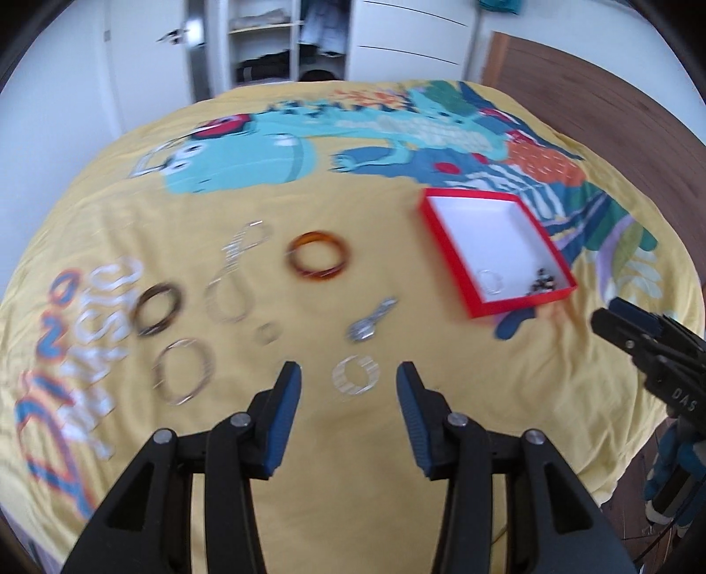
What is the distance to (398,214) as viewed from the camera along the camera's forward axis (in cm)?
39.0

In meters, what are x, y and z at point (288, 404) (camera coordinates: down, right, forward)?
(0.040, -0.023, 0.094)

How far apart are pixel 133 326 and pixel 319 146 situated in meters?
0.482

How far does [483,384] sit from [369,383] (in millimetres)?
123

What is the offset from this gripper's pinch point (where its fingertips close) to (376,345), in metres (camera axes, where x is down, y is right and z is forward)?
(0.014, 0.028, 0.145)

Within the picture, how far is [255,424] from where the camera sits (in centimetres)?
7.5

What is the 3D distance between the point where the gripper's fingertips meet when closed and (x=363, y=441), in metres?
0.128

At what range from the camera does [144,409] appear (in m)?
0.201

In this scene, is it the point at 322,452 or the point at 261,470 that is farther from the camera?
the point at 322,452

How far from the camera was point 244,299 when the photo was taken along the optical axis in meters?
0.294

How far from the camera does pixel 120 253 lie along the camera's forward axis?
31.0 cm

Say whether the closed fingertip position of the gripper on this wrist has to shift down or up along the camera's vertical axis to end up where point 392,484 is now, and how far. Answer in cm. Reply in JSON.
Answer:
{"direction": "down", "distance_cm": 12.8}

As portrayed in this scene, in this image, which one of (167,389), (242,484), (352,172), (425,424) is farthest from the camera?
(352,172)

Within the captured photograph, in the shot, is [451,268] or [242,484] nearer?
[242,484]

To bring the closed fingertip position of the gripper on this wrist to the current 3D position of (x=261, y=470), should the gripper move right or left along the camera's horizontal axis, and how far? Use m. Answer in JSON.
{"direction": "left", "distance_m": 0.025}

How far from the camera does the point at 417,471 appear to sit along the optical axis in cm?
20.1

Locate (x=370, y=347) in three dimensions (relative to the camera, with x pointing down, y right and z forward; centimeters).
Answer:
(5.1, 2.2, 27.4)

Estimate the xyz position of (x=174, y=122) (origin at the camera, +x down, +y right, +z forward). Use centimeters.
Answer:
(-64.2, -64.0, 67.9)

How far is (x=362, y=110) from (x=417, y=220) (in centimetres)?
54.3

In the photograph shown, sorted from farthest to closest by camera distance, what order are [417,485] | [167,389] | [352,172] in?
1. [352,172]
2. [167,389]
3. [417,485]

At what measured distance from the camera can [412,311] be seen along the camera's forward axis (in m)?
0.301

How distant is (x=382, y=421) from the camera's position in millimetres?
229

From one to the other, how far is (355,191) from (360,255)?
0.452ft

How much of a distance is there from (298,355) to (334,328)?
48 millimetres

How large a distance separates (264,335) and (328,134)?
50.7 centimetres

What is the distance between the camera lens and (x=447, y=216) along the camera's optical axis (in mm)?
397

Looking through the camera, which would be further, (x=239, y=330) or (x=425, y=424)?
(x=239, y=330)
